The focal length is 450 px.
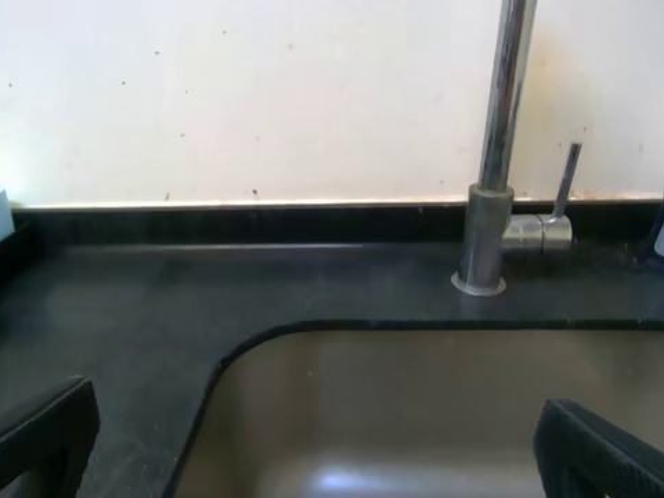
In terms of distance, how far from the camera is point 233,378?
33.3 centimetres

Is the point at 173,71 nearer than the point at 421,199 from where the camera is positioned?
Yes

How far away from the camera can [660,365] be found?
0.359 metres

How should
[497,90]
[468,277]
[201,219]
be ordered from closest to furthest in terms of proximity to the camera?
[497,90] → [468,277] → [201,219]

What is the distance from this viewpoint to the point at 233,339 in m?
0.360

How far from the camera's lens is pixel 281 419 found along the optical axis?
334 millimetres

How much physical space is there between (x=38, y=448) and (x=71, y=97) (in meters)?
0.485

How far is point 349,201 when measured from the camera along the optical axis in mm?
500

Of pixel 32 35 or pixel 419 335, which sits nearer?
pixel 419 335

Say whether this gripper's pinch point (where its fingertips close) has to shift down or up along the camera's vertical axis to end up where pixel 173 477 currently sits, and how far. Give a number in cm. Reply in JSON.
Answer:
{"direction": "down", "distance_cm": 9.4}

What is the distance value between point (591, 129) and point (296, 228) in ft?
1.048

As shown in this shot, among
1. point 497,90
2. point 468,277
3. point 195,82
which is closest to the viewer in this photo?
point 497,90

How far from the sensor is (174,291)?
1.400ft

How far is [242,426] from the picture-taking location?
0.315 m

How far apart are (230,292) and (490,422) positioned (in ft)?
0.822

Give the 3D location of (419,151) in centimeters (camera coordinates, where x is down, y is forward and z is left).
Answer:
(-10.2, 48.0, -9.2)

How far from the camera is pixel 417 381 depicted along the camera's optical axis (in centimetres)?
36.6

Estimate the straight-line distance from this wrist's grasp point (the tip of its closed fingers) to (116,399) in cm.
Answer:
26.2

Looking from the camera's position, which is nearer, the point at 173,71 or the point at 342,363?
the point at 342,363

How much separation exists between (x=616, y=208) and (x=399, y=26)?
293 mm

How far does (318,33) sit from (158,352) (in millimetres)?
323

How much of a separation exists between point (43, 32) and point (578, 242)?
0.589 m

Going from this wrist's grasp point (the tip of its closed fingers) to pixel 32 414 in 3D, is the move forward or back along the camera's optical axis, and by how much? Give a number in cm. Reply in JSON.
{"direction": "back", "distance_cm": 2.0}

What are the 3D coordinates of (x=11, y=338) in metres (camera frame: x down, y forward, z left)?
(0.075, 0.367, 0.268)

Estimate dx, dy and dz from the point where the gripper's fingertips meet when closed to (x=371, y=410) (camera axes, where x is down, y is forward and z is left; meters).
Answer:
(0.095, 0.269, -0.035)

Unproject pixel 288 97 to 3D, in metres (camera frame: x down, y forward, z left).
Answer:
(-0.153, 0.459, 0.044)

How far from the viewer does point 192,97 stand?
46.0cm
